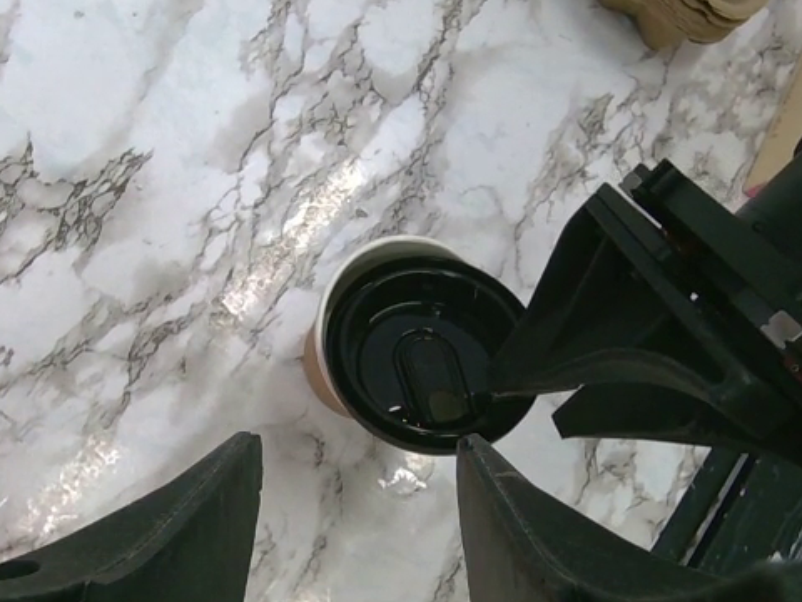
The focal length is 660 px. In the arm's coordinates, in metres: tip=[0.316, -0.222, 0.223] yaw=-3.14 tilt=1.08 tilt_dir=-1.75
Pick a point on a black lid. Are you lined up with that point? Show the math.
Black lid: at (416, 331)
Where the gripper would land if lowered vertically: (251, 468)
Gap right in the picture ≈ 0.058 m
Gap up in the picture ≈ 0.057 m
Picture right, in the arm's axes = (cos(yaw), sin(yaw)) = (cos(-3.14), sin(-3.14)) = (-1.000, -0.002)
Picture up, in the arm's axes = (-sin(yaw), cos(yaw)) = (0.002, -1.000)
Move = gap right × picture right + gap up × picture up = 0.058 × (-1.000, -0.002) + 0.057 × (0.002, -1.000) = (-0.058, -0.057) m
New position = tip + move = (0.316, -0.222) + (-0.058, -0.057) = (0.258, -0.279) m
Distance to move = √((-0.058)² + (-0.057)²) = 0.081 m
Lined up (within 0.02 m)? 0.081 ≥ 0.02, so no
